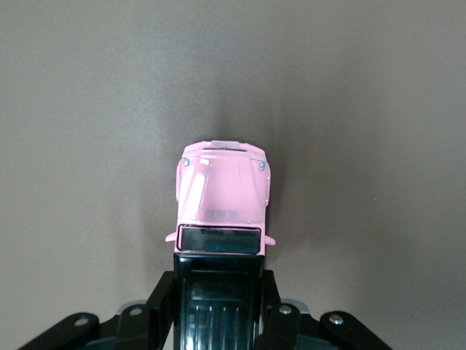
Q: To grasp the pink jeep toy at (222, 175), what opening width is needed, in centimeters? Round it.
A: I'd say 5 centimeters.
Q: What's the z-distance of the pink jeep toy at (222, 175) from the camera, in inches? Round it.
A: About 5 inches.
